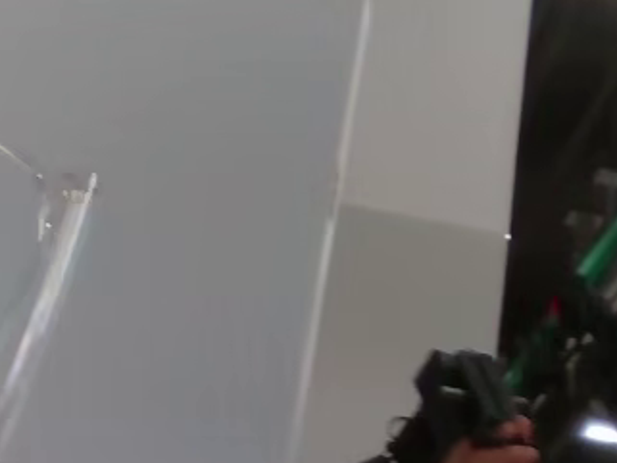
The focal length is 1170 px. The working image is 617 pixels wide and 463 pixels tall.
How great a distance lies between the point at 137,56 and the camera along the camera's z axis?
943mm

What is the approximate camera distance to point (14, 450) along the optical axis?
77.8cm

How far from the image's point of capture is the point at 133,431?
79.5 centimetres

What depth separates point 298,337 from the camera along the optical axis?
0.847m

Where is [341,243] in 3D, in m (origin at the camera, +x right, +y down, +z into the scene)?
(0.063, 0.022, 2.246)

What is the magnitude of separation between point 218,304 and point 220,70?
0.208m

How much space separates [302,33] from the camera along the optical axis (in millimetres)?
978

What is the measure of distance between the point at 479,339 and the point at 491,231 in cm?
22.6

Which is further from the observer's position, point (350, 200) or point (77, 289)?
point (350, 200)

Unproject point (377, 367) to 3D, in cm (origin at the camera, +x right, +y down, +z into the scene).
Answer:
(12.8, 25.2, 215.2)

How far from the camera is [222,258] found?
86.7 centimetres

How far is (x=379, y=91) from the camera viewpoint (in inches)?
94.02

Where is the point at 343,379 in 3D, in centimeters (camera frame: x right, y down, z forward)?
(6.3, 27.1, 213.3)

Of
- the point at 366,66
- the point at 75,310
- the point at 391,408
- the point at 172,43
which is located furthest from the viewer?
the point at 366,66

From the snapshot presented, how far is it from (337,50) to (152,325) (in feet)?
0.962

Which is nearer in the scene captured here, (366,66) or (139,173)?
(139,173)

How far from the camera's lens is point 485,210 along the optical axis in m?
2.307

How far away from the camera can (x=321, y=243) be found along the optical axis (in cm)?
88.7

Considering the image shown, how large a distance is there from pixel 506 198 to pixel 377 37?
0.435 metres

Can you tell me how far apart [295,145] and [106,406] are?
0.851 feet

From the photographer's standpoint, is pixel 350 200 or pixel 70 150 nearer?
pixel 70 150

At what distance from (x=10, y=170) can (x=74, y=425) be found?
202mm

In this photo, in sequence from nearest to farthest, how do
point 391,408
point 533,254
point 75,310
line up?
point 75,310, point 391,408, point 533,254
